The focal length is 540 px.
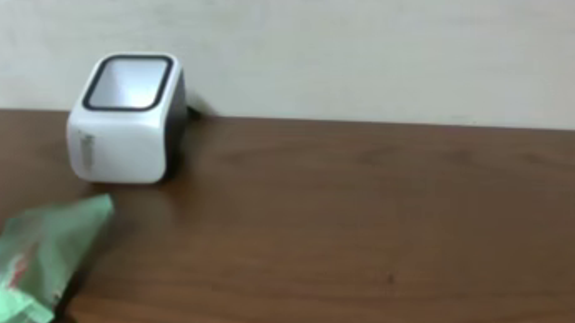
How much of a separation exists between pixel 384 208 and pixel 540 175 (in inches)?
6.40

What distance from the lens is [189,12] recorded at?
584 mm

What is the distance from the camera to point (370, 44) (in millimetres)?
570

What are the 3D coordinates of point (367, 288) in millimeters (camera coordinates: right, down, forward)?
(55, 88, 365)

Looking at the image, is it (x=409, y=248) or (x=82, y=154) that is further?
(x=82, y=154)

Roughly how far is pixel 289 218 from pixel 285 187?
0.167ft

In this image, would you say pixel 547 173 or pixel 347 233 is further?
pixel 547 173

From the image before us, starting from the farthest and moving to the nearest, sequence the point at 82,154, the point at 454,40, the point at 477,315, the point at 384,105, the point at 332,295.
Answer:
1. the point at 384,105
2. the point at 454,40
3. the point at 82,154
4. the point at 332,295
5. the point at 477,315

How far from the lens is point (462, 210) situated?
0.447 meters

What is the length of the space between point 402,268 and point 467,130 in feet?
0.844

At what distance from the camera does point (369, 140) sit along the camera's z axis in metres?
0.572

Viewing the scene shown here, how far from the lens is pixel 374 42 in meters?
0.569

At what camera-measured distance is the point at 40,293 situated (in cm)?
32.6

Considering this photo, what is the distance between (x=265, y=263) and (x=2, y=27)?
441 millimetres

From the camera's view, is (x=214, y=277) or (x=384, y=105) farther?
(x=384, y=105)

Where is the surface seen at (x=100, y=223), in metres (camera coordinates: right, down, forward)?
(-0.138, 0.047, 0.405)

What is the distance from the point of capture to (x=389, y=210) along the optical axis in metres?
0.451

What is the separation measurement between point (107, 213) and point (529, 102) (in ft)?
1.436

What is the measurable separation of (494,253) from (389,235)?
80 millimetres

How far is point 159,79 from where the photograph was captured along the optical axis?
51.6 cm

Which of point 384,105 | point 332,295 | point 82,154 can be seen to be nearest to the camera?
point 332,295

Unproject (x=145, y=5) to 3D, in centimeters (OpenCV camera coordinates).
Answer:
(-14.8, -16.3, 58.9)

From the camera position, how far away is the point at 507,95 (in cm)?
57.2
